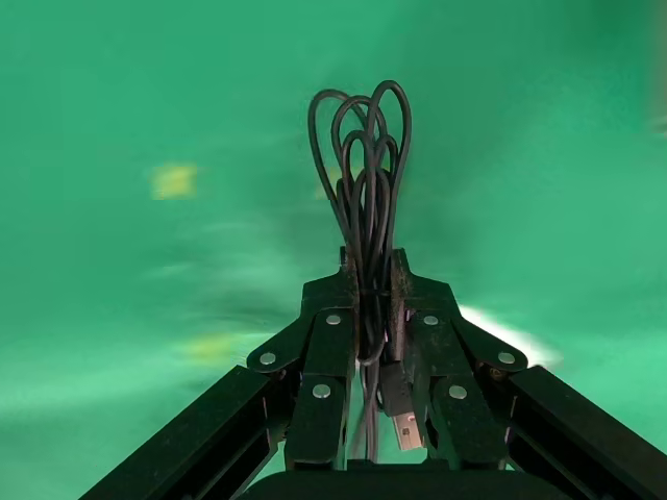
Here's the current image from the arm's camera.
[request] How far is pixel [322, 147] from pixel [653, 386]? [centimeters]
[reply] 19.4 cm.
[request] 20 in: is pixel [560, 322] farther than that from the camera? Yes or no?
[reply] No.
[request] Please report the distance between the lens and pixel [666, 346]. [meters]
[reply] 0.212 m.
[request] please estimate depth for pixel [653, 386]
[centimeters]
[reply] 21.3 cm.
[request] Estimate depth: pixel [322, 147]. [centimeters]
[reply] 19.5 cm.
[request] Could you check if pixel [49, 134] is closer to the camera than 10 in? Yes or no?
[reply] Yes.
